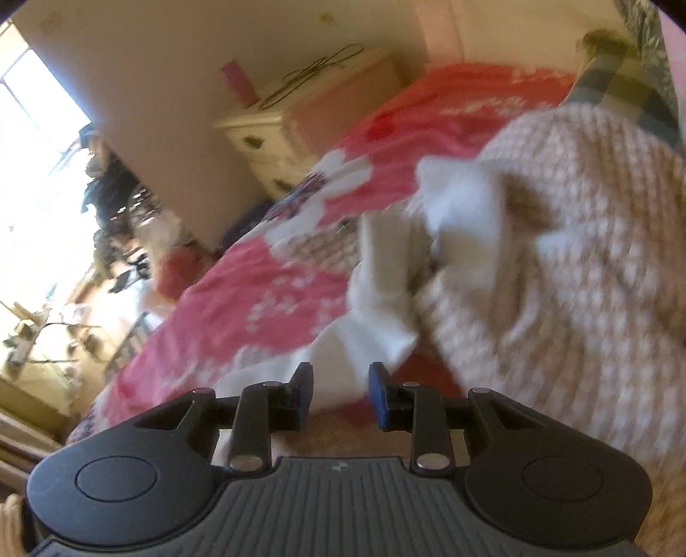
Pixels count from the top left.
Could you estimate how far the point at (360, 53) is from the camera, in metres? 0.738
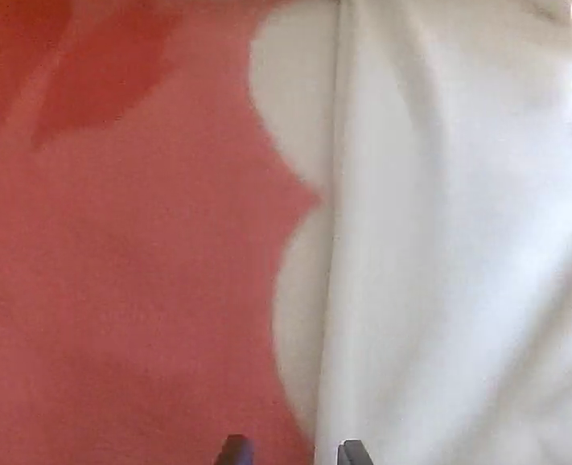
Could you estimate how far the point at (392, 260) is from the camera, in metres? 0.227
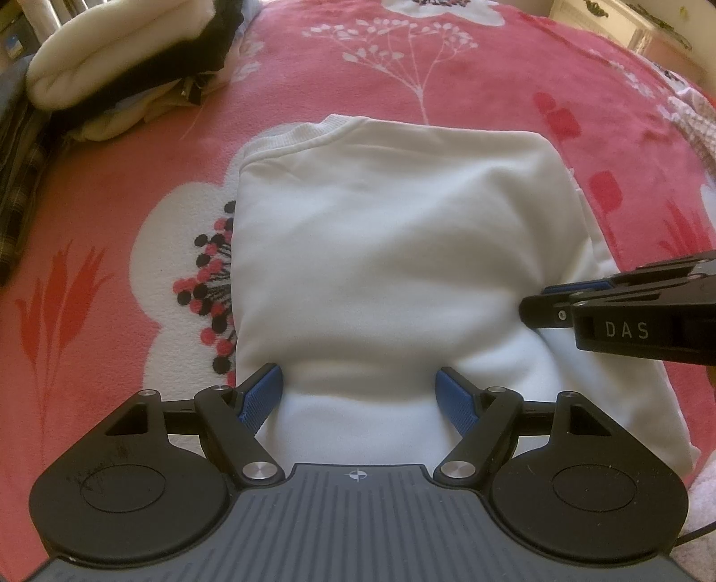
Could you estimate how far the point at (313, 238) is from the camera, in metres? 0.146
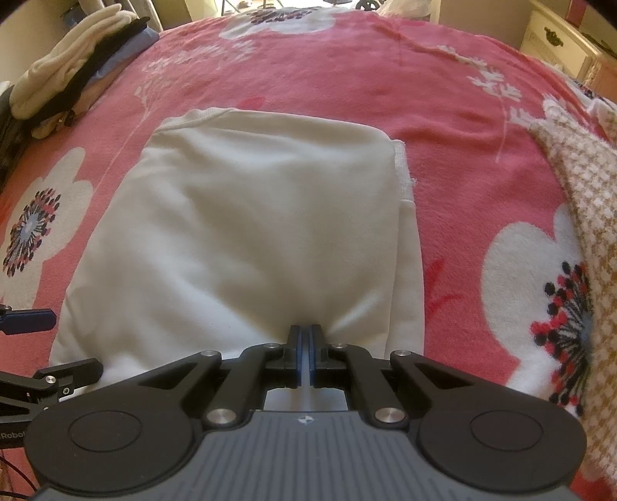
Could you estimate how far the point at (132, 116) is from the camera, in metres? 0.250
